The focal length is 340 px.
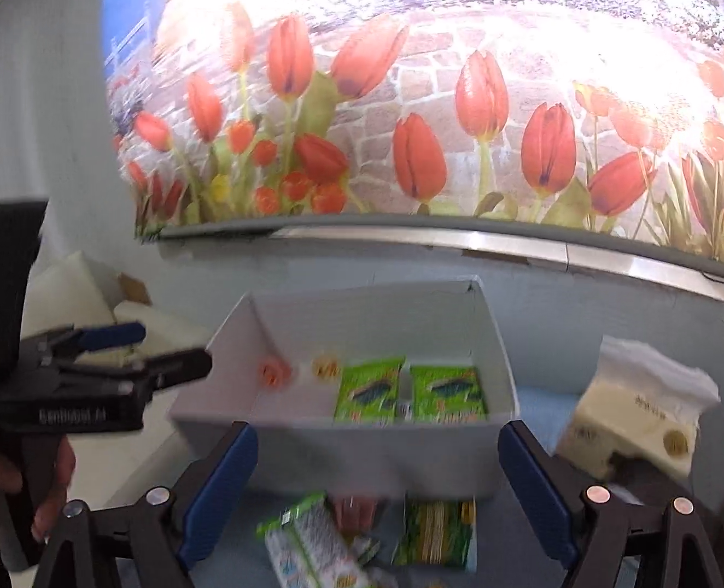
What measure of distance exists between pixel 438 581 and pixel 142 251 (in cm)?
105.6

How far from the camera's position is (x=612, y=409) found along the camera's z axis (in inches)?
8.67

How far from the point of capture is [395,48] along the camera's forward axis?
29.9 cm

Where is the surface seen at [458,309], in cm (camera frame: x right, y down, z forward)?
(11.3, 1.7, 38.4)

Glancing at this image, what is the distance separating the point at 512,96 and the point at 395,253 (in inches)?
10.66

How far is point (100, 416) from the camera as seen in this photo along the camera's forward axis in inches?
4.28

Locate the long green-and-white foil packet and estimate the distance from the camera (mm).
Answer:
(321, 569), 185 mm

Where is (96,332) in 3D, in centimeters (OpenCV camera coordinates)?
(-19.6, 2.1, 18.9)

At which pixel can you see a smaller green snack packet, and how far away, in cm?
[438, 533], 21.7 cm

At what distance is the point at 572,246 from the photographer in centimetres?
38.6

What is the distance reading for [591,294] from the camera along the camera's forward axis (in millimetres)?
356

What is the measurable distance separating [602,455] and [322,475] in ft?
0.838

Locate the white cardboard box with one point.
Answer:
(326, 448)

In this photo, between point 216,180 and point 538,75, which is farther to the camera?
point 216,180

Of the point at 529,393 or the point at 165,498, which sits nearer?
the point at 165,498

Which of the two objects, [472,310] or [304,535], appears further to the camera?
[472,310]

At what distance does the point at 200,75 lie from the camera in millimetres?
422

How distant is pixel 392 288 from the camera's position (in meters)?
0.387

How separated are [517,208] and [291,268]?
39.7 centimetres

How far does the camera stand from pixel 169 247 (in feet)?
2.520
